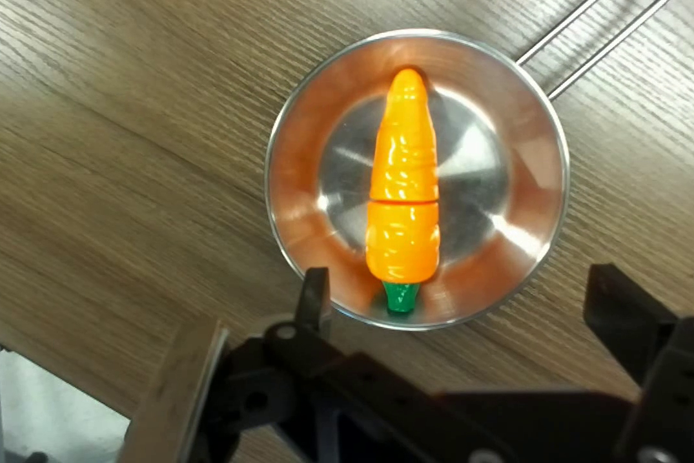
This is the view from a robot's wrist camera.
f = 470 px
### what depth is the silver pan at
22.8 cm

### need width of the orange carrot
3.0 cm

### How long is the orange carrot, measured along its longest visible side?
11.0 cm

